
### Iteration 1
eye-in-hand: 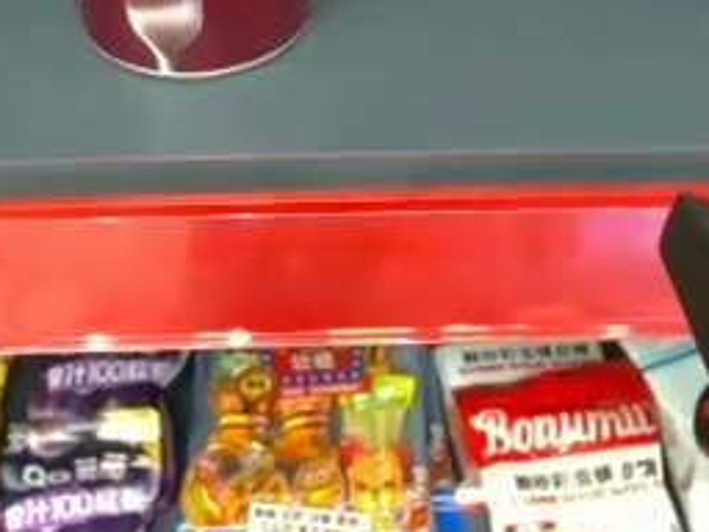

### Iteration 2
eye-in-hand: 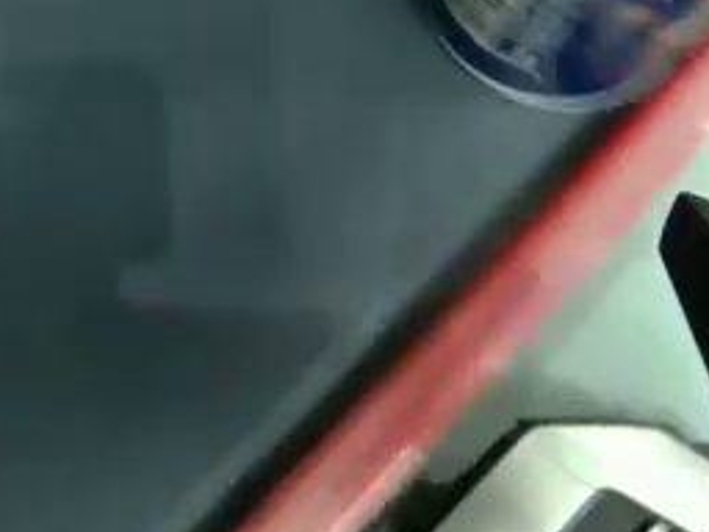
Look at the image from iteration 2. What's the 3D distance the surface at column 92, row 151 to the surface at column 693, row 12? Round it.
Somewhere around 13cm.
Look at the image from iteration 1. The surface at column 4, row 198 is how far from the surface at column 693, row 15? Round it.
Roughly 19cm.
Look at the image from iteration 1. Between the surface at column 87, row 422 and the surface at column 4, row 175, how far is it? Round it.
Just about 40cm.
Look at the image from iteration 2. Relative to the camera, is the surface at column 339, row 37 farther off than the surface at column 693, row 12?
Yes.
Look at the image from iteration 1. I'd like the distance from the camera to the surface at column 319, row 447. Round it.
About 56cm.
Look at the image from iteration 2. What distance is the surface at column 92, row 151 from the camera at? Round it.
Maybe 20cm.
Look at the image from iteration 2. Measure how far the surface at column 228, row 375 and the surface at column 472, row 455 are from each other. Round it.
Around 7cm, point to point.
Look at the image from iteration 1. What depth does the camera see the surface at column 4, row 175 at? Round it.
Around 20cm.
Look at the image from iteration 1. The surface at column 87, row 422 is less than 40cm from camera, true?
No.
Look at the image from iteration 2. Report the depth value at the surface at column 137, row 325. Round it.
The depth is 19cm.
